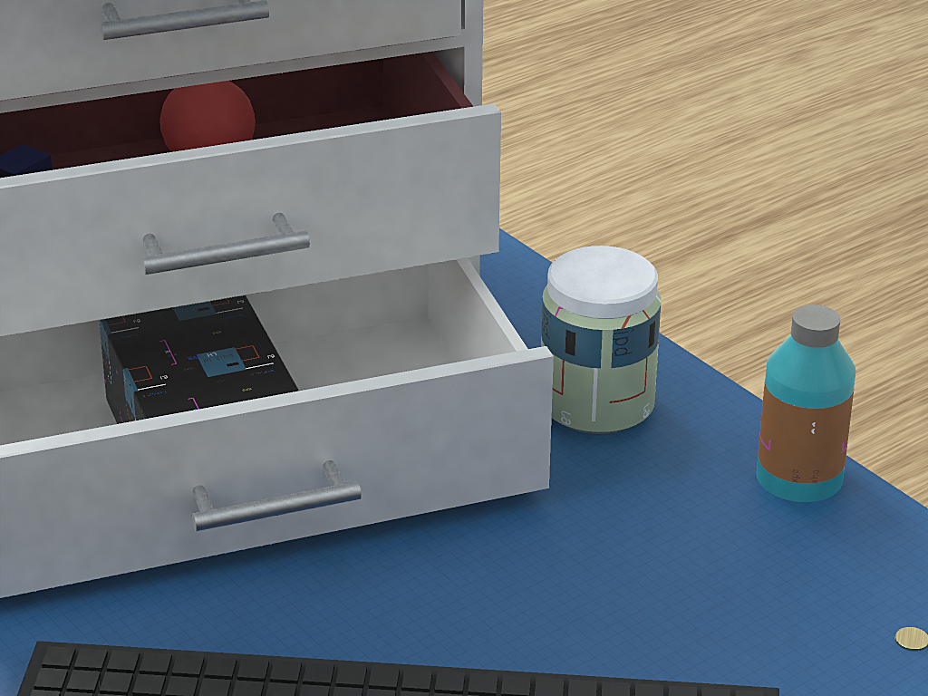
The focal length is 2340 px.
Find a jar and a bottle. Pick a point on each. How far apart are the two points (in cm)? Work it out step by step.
Jar: pixel (602, 338), depth ≈ 152.8 cm
Bottle: pixel (807, 410), depth ≈ 147.5 cm
Offset across the image ≈ 13.4 cm
Depth offset = 152.8 − 147.5 = 5.3 cm
Distance = √(offset across the image² + depth offset²) = √(13.4² + 5.3²) = 14.4 cm
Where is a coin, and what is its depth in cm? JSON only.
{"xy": [912, 639], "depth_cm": 139.8}
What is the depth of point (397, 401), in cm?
142.4
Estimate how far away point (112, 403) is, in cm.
155.5
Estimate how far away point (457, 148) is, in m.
1.464
